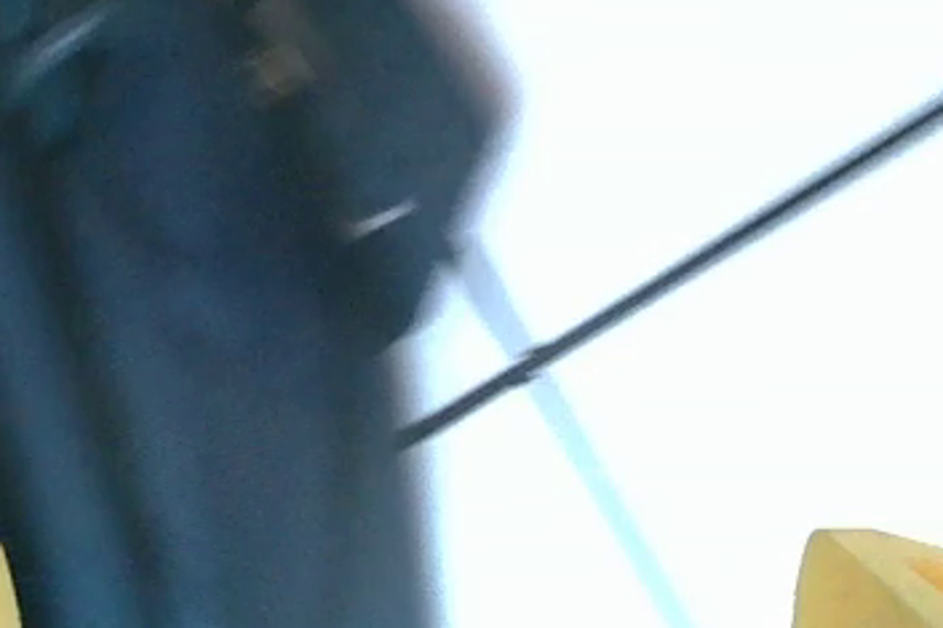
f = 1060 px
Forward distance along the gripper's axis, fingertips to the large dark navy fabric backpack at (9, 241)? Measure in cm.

8.7 centimeters

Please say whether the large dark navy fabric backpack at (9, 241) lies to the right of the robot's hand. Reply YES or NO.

NO

